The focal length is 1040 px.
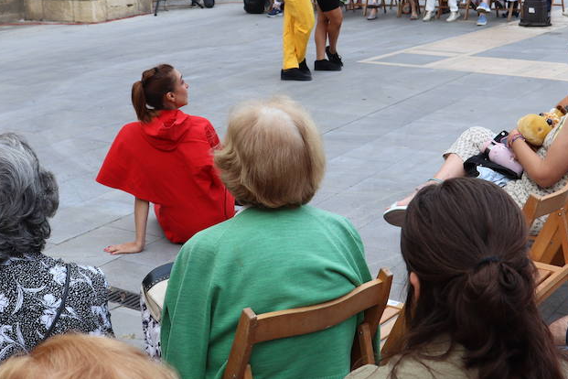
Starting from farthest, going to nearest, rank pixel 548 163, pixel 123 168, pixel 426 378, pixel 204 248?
pixel 123 168 > pixel 548 163 > pixel 204 248 > pixel 426 378

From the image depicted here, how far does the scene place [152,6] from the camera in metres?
13.5

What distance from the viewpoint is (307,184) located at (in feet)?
8.69

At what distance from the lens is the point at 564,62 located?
29.7 ft

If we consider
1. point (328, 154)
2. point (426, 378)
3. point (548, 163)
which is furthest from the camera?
point (328, 154)

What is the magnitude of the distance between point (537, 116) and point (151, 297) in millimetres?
1804

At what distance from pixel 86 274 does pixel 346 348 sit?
0.66 meters

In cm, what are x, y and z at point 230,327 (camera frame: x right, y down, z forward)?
(-13, 33, 249)

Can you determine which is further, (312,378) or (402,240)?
(312,378)

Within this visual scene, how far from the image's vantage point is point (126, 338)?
3855 millimetres

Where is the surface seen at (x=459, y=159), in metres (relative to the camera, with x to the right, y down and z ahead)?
(0.70, -0.12, 4.17)

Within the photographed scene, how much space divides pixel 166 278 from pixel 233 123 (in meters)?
0.77

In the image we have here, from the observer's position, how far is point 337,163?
19.7 ft

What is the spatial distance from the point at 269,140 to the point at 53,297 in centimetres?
65

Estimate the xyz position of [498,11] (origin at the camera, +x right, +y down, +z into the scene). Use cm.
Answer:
(258, -213, 1245)

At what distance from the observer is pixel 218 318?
2.50m

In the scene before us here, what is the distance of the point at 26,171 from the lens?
7.94 feet

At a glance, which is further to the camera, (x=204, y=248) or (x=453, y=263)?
(x=204, y=248)

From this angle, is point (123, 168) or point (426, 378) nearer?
point (426, 378)

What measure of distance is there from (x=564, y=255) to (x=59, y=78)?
6130 mm

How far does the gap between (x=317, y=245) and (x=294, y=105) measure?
45 cm

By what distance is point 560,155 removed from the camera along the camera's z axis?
389 centimetres

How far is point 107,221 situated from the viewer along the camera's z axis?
17.2 feet
